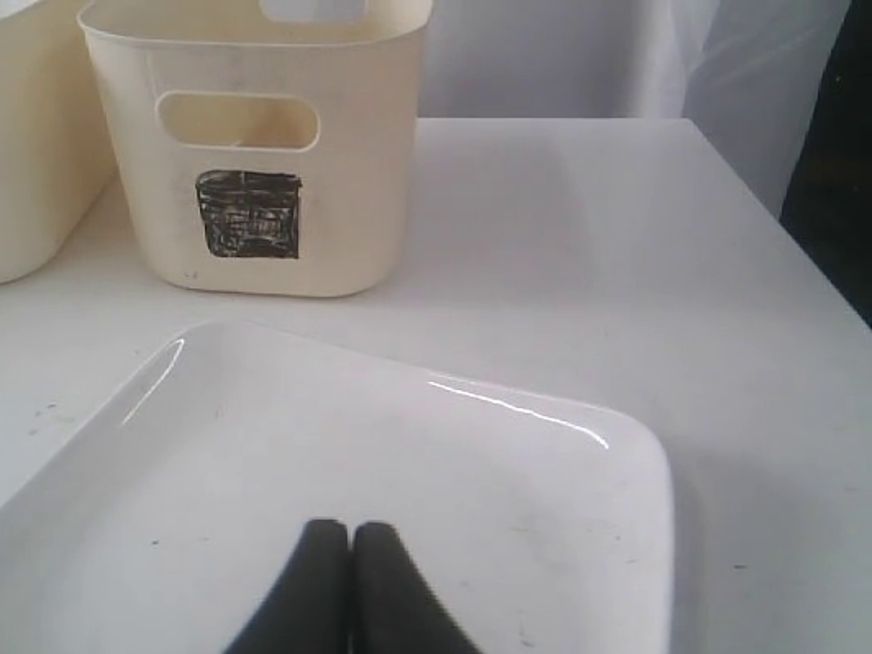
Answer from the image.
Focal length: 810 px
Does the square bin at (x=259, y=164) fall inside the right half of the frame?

no

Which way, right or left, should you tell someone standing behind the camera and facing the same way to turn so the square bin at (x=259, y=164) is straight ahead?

left

